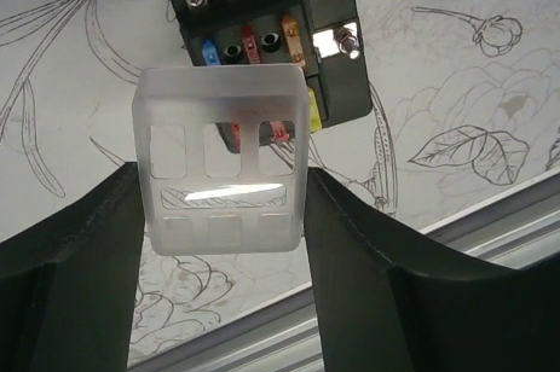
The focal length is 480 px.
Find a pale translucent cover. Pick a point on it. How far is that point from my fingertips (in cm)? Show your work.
Where the fingertips would meet: at (211, 174), depth ≈ 15.0 cm
Pale translucent cover: at (213, 199), depth ≈ 14.6 cm
Forward = object depth - fingertip depth = 14.6 - 15.0 = -0.4 cm
Right of the fingertips ≈ 0.1 cm
Down from the fingertips ≈ 0.7 cm
Total distance = √(forward² + right² + down²) = √((-0.4)² + 0.1² + 0.7²) = 0.8 cm
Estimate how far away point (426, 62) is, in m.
0.214
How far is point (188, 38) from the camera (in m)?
0.181
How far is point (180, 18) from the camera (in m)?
0.187
